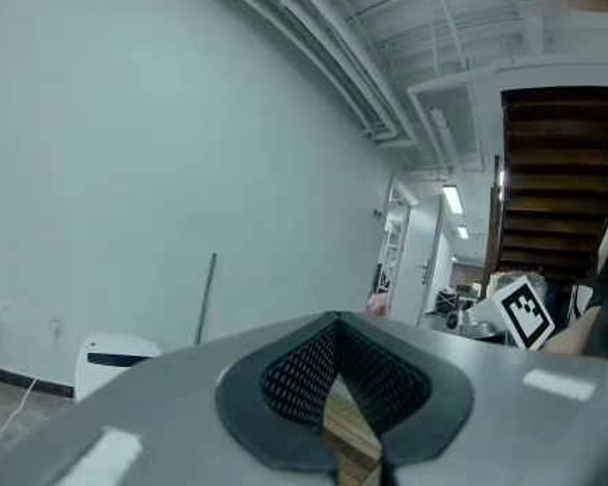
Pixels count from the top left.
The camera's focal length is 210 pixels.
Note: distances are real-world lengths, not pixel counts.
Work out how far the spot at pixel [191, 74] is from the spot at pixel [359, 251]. Straight line: 2.00 m.
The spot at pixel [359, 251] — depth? It's about 2.14 m away.
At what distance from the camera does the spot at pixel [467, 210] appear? Its depth is about 3.48 m.
